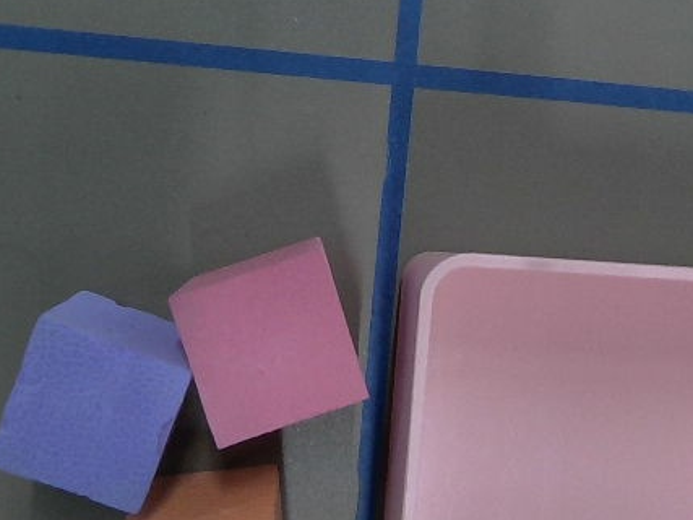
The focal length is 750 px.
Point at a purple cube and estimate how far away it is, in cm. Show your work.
Pixel: (101, 384)
Edges: (62, 489), (128, 309)
Size in pixels = sqrt((128 - 62)^2 + (489 - 309)^2) = 192 px
Real size ≈ 7.4 cm
Distance from the camera = focal length * real size / size in pixels = 750 * 7.4 / 192 = 28.9 cm
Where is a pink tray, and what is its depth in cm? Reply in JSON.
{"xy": [628, 441], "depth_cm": 35.1}
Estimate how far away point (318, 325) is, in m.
0.282
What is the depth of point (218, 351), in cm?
28.0
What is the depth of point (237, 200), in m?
0.336
